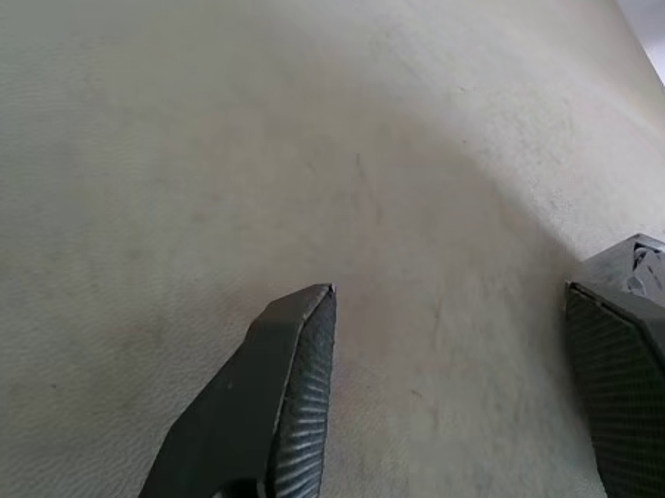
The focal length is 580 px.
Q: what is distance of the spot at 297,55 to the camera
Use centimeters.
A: 15
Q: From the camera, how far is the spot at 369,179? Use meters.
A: 0.14
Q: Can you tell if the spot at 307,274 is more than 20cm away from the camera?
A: no
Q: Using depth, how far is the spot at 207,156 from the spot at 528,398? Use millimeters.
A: 88
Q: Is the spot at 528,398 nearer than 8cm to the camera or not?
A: no
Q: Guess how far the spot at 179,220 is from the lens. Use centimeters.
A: 10
